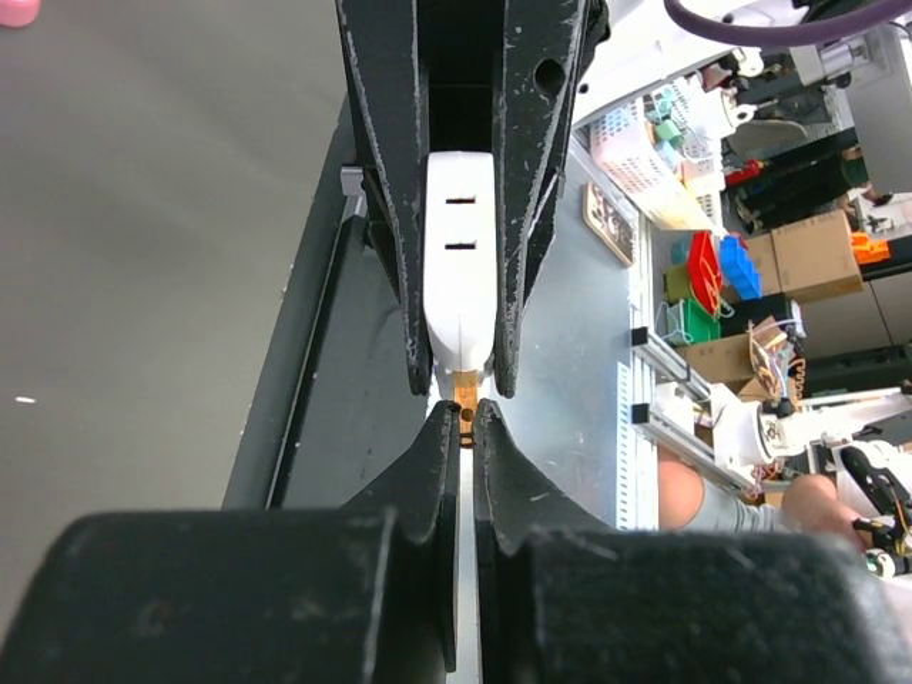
The straight-line distance between the gripper tips and the white plug block near 460,217 is 5 cm.
